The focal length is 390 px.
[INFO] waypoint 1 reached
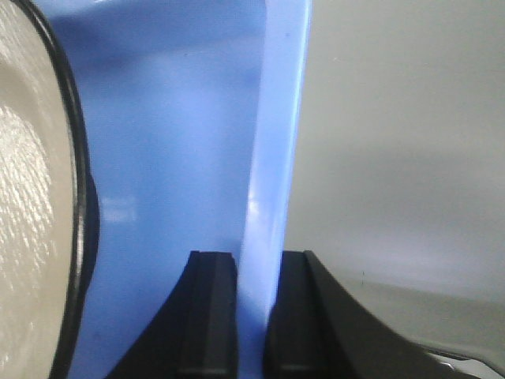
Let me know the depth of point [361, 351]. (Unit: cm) 6.7 cm
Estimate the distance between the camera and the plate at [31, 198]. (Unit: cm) 16.1 cm
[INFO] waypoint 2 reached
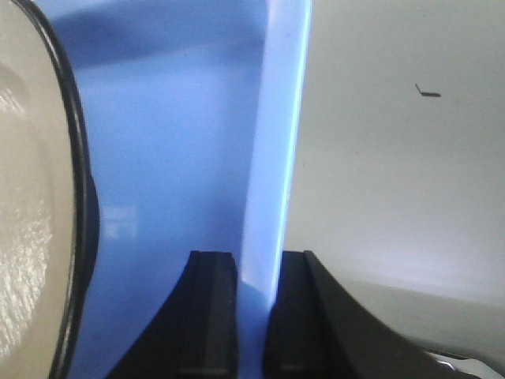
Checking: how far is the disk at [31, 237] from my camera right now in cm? 15.7 cm
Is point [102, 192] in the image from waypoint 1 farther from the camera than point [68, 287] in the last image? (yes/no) yes
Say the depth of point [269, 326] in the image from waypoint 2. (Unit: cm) 8.9 cm
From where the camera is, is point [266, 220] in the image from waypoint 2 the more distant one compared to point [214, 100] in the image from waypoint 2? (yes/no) no
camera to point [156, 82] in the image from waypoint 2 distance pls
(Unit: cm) 20.5 cm
